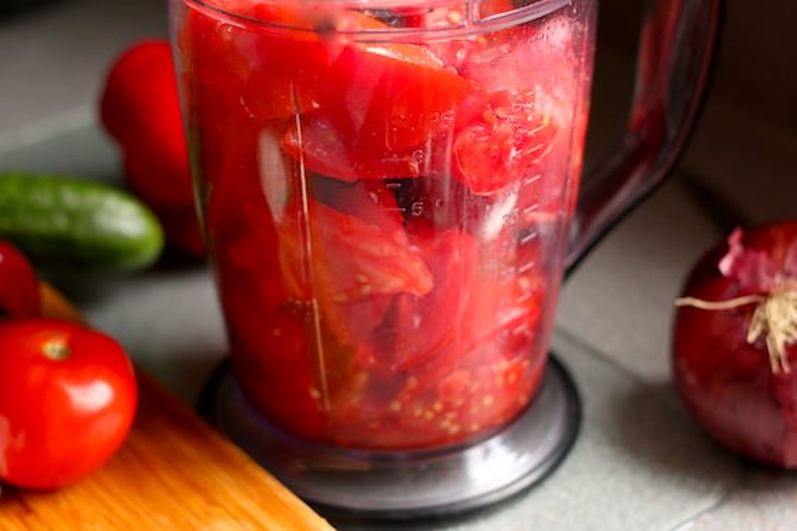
1. What's the grasp width for the chopped tomato at pixel (347, 268)?
Probably around 34 millimetres.
2. What's the physical length of the black blender base at pixel (406, 467)?
About 117 millimetres, I think.
3. What distance separates the black blender base at pixel (406, 467) from the camera?
Close to 665 millimetres.
4. how far away is the black blender base at pixel (406, 467) from the chopped tomato at pixel (347, 268)
Roughly 83 millimetres in a straight line.
